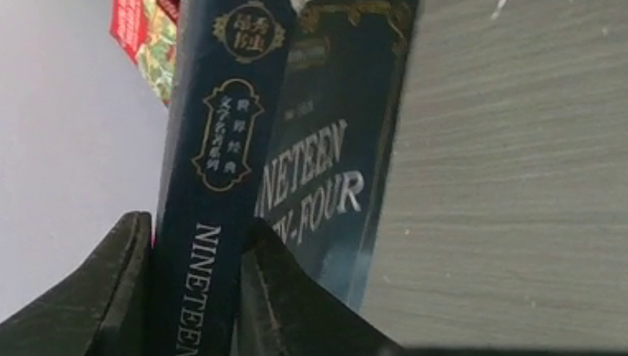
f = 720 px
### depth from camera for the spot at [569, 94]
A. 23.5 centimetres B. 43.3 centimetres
B. 43.3 centimetres

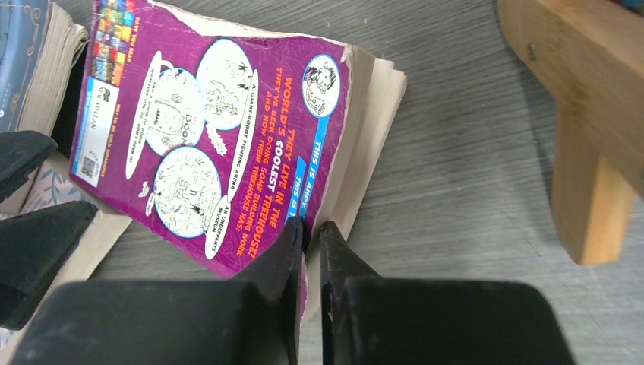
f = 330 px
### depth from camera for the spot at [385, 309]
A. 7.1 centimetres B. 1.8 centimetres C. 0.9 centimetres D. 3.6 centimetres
D. 3.6 centimetres

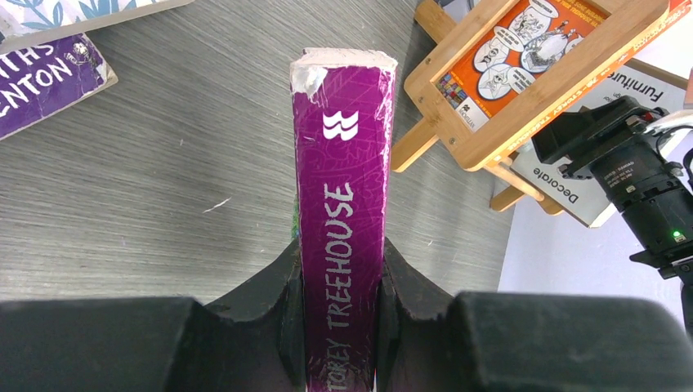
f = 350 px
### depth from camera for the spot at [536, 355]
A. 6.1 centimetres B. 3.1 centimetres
B. 3.1 centimetres

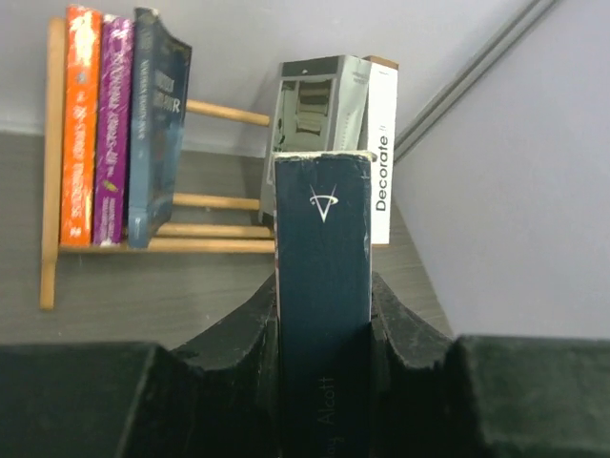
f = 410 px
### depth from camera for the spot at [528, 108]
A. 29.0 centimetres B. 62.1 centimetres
B. 62.1 centimetres

